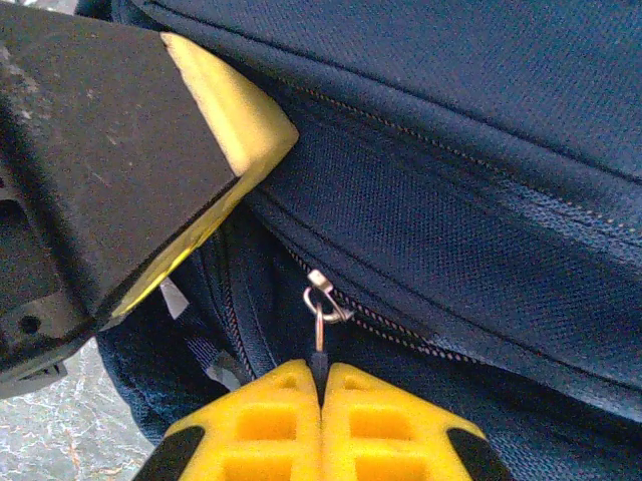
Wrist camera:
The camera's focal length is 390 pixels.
Query: Is the spot at pixel [71, 262] less than 3 cm from the camera? (yes/no)
Result: no
Query: Is the spot at pixel [105, 303] less than 12 cm from the camera? (yes/no)
Result: yes
Query: Is the spot at pixel [50, 20] less than 20 cm from the camera? (yes/no)
Result: yes
Query: Is the spot at pixel [80, 375] less than 32 cm from the camera? (yes/no)
Result: yes
